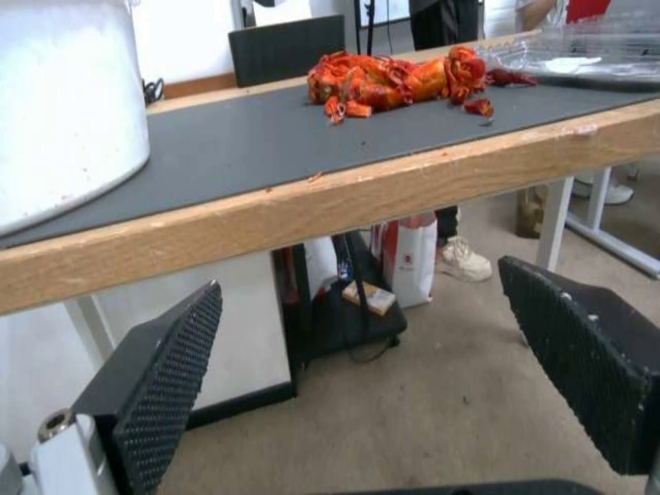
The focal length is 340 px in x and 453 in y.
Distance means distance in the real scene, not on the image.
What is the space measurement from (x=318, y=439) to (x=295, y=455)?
73 millimetres

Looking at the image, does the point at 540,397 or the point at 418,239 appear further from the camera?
the point at 418,239

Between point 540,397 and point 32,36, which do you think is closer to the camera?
point 32,36

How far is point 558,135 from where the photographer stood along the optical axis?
0.650 ft

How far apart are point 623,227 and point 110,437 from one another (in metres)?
2.039

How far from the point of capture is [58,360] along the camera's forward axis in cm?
87.6

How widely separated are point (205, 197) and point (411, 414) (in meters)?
0.930

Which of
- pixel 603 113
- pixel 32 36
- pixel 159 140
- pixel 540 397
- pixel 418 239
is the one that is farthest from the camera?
pixel 418 239

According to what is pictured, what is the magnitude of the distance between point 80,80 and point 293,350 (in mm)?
1006

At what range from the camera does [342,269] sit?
141.1 cm

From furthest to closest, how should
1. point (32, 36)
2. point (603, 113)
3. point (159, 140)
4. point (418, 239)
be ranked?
point (418, 239), point (159, 140), point (603, 113), point (32, 36)

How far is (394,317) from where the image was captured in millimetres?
1206

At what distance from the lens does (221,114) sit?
40.5 centimetres

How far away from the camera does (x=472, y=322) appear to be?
1225mm

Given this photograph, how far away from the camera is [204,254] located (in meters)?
0.181

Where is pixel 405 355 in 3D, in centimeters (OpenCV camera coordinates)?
(27.3, 25.3, 115.4)

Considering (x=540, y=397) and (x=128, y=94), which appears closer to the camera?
(x=128, y=94)

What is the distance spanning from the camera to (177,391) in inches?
3.50

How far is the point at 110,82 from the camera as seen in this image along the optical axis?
0.672 ft

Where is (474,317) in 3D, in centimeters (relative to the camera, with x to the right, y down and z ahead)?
(55.1, 16.9, 124.9)

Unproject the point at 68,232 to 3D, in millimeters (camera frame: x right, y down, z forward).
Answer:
(-137, -10, 176)

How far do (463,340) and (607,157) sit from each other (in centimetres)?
104.1

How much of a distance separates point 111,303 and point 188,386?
936 millimetres
